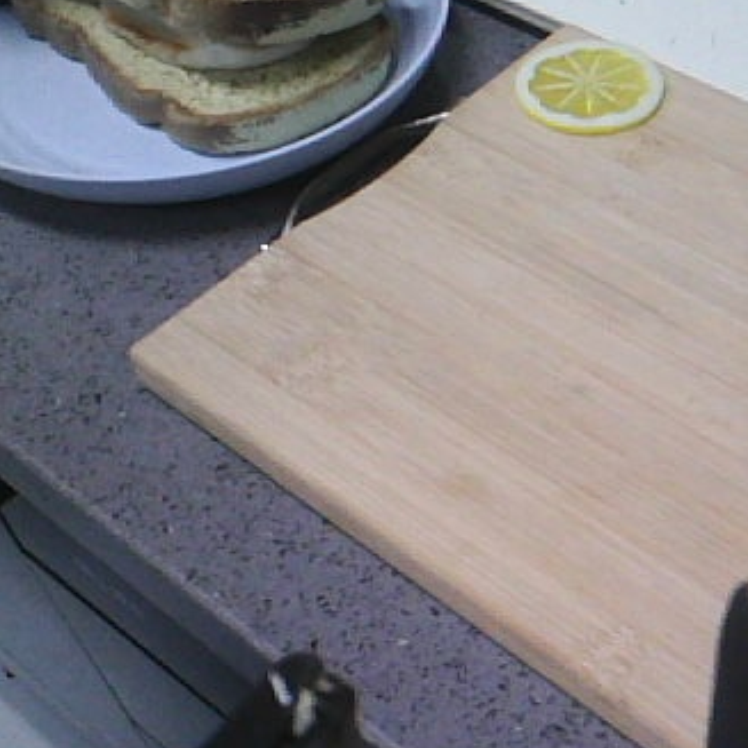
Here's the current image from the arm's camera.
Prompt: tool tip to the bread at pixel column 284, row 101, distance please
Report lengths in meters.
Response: ~0.365 meters

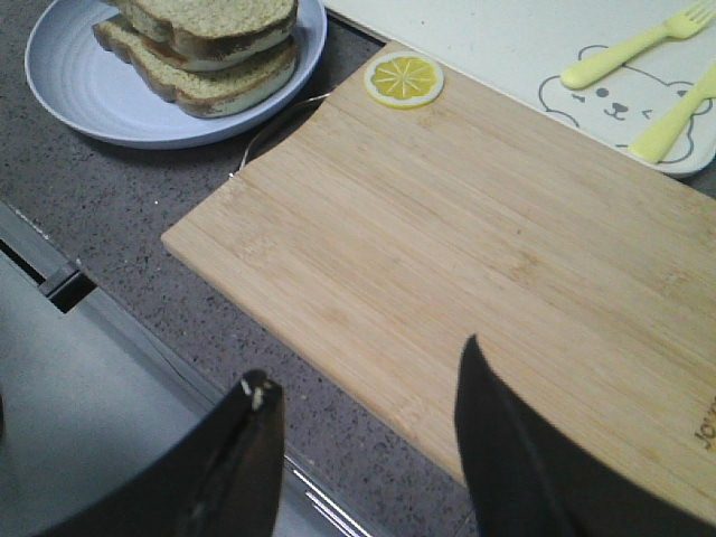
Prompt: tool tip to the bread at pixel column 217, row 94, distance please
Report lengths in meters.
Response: ~0.334 meters

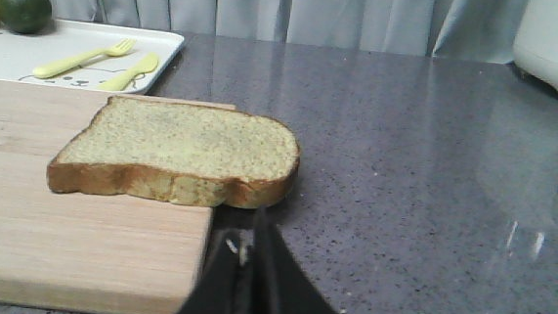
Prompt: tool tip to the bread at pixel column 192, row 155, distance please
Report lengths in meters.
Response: ~0.180 meters

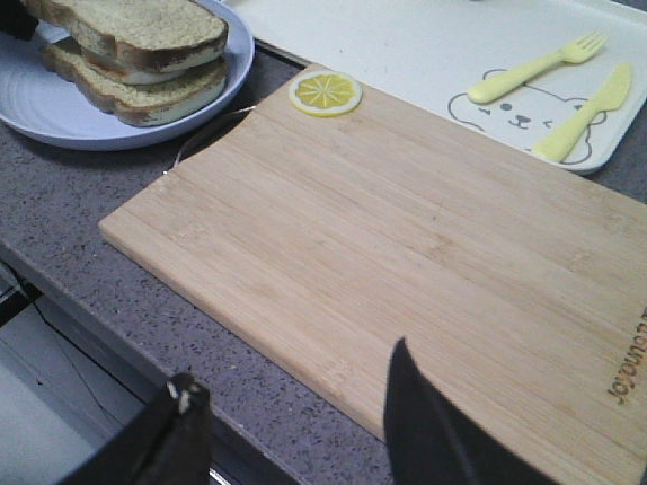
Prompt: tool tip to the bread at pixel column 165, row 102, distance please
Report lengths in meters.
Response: ~0.365 meters

